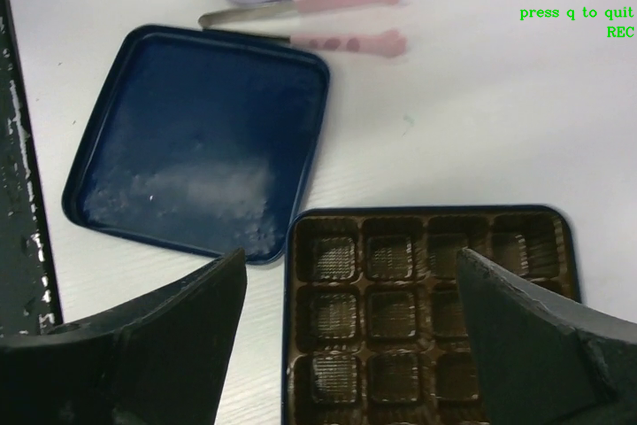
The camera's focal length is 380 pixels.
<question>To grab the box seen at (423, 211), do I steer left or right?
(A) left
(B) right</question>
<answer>(B) right</answer>
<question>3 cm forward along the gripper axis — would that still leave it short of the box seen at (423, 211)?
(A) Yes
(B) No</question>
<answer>(A) Yes</answer>
